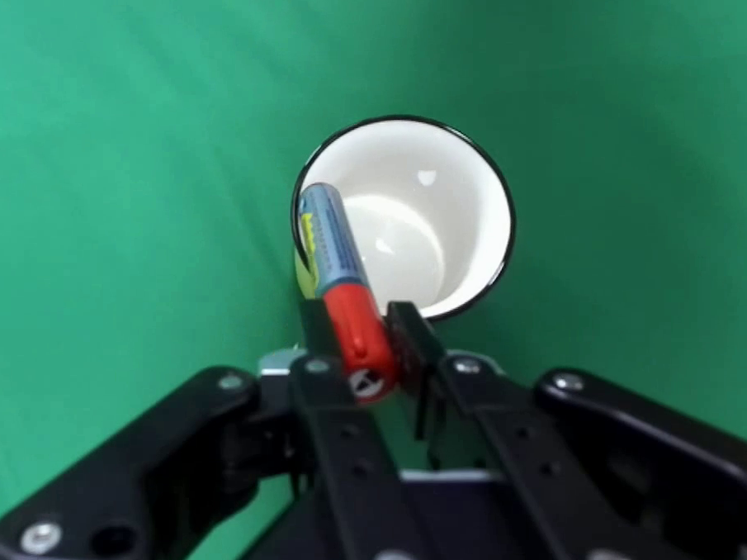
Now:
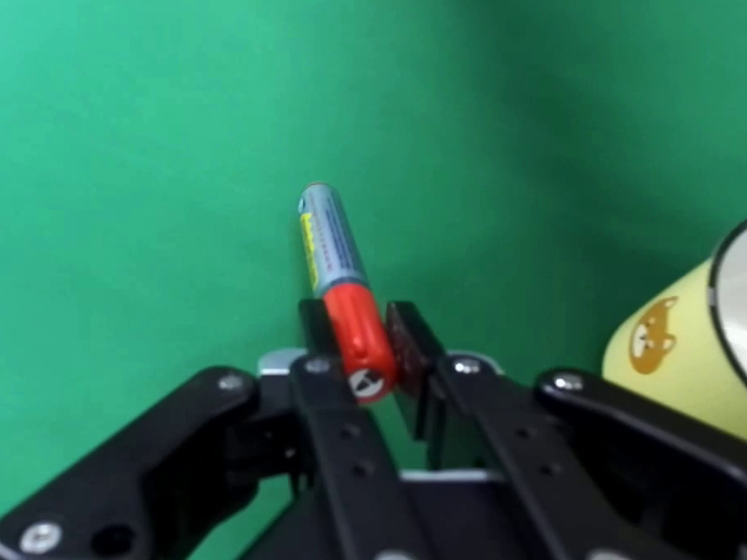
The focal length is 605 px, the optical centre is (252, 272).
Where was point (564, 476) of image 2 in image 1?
on the gripper
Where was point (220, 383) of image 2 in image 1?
on the gripper
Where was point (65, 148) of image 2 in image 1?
out of view
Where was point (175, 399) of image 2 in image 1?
on the gripper
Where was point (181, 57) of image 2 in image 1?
out of view
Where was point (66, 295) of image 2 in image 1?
out of view
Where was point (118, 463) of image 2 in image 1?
on the gripper
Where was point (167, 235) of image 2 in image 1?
[23, 41]
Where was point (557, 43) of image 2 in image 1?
out of view
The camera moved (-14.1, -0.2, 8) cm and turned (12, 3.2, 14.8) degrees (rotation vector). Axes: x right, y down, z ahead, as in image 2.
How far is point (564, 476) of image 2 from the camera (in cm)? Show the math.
Same point in image 1: it moves with the camera, so can't triangulate
Depth by eye ≈ 8.7 cm
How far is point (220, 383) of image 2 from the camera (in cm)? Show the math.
Same point in image 1: it moves with the camera, so can't triangulate
Depth by eye ≈ 11.9 cm
